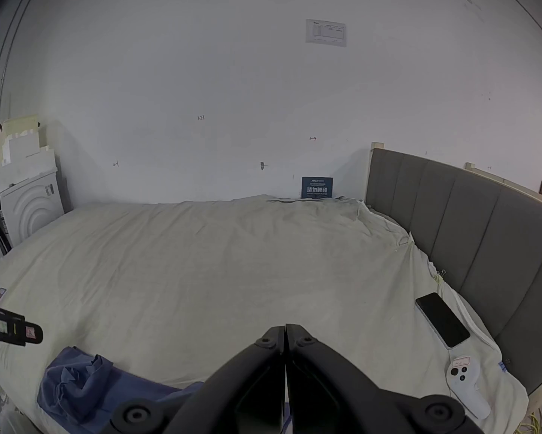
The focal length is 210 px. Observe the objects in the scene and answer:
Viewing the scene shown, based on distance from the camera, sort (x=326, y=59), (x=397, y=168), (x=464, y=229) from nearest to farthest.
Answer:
1. (x=464, y=229)
2. (x=397, y=168)
3. (x=326, y=59)

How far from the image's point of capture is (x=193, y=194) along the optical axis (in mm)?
1228

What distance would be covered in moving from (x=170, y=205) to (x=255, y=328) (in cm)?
94.3

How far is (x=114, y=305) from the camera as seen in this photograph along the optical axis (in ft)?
1.34

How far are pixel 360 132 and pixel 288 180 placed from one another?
496 mm

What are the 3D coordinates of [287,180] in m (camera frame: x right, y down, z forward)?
(0.089, -0.205, 1.189)

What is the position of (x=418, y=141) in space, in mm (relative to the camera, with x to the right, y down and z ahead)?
(895, -490, 1056)

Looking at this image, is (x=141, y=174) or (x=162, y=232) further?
(x=141, y=174)

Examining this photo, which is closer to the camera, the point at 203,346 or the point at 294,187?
the point at 203,346

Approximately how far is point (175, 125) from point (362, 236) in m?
1.12

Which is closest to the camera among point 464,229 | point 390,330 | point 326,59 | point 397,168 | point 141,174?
point 390,330

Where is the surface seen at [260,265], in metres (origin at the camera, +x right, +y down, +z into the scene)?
(-0.029, 0.130, 0.567)

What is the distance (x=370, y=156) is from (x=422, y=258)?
713 millimetres

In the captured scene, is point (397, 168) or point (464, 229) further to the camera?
point (397, 168)

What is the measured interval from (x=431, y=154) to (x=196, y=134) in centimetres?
144.2

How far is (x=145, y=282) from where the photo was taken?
0.49m

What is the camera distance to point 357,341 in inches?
12.72

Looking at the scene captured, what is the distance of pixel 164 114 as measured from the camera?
41.55 inches

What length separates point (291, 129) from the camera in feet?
3.56

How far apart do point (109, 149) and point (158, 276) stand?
45.53 inches

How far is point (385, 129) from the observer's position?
3.442 feet

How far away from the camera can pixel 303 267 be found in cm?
54.8

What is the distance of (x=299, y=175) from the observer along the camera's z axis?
3.852ft
